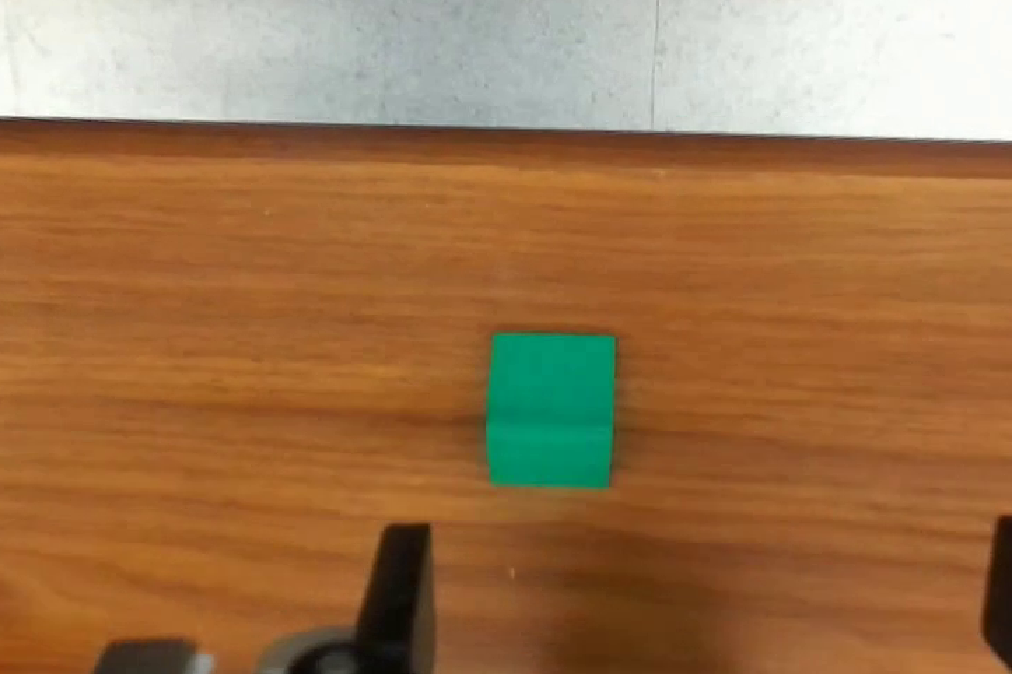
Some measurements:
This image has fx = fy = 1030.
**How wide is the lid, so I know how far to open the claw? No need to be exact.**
I'd need a view that shows the lid, and this one doesn't.

**Locate the block and estimate the distance from the camera (centimetres).**
(x=552, y=410), 24 centimeters

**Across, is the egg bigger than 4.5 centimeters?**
I can't spot any egg.

